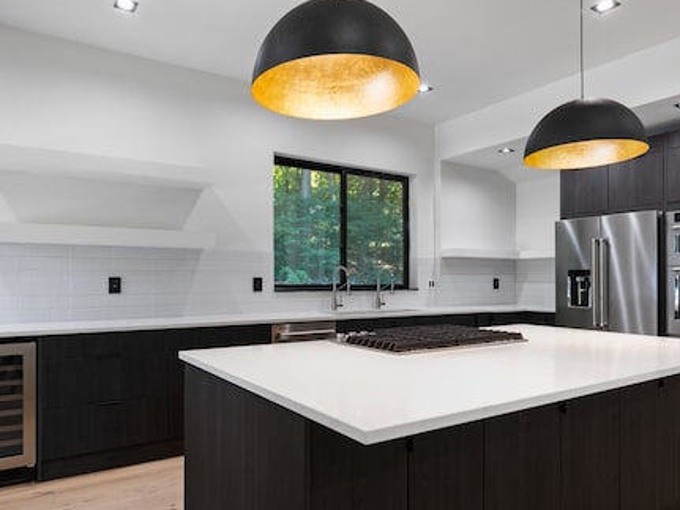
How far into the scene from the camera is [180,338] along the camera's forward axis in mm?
3265

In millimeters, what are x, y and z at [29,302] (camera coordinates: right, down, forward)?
(-2002, 306, 3256)

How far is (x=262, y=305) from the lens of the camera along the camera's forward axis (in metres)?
4.25

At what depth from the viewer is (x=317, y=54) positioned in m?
1.49

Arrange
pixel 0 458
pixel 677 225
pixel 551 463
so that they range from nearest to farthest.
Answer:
1. pixel 551 463
2. pixel 0 458
3. pixel 677 225

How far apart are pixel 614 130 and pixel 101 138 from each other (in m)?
3.12

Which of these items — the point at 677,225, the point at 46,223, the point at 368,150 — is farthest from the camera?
the point at 368,150

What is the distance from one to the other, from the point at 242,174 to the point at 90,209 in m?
1.19

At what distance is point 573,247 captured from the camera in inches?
182

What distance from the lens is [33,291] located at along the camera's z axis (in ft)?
10.7

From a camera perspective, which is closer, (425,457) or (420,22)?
(425,457)

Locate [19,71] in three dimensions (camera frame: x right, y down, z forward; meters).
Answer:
(-2.07, -1.18, 3.30)

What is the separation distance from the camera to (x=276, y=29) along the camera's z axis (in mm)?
1584

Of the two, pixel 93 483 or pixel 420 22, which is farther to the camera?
pixel 420 22

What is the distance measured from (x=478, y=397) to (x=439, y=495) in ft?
1.24

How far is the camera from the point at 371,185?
5.15 metres

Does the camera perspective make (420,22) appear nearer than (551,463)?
No

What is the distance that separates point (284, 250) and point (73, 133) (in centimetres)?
186

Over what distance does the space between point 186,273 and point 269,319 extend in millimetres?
739

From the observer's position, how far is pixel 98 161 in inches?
127

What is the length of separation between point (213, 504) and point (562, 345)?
1631mm

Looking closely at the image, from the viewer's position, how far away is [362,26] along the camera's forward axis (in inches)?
59.1

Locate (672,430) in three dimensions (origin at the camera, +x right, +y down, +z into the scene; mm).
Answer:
(1486, 787, 2392)
